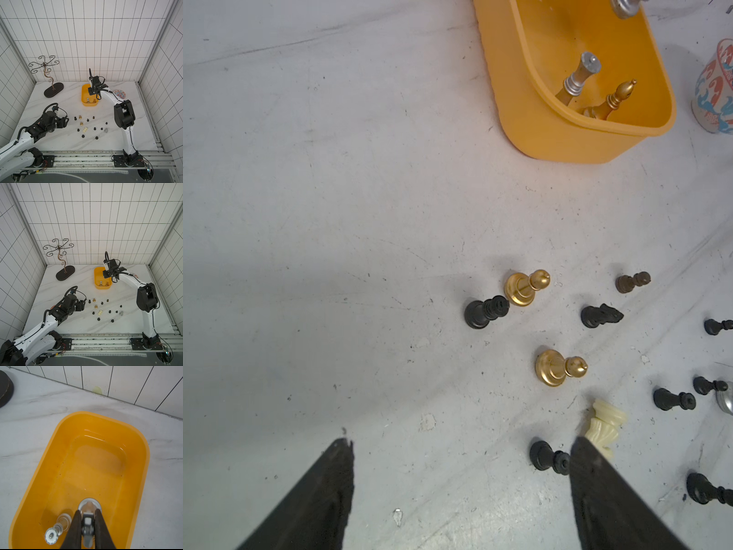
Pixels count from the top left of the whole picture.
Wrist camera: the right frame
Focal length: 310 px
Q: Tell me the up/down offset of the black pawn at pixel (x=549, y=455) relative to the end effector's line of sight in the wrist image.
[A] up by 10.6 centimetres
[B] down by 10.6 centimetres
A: [B] down by 10.6 centimetres
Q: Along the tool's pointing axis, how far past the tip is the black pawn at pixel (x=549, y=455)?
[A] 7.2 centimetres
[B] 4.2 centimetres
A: [A] 7.2 centimetres
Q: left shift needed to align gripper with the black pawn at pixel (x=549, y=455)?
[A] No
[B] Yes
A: [A] No
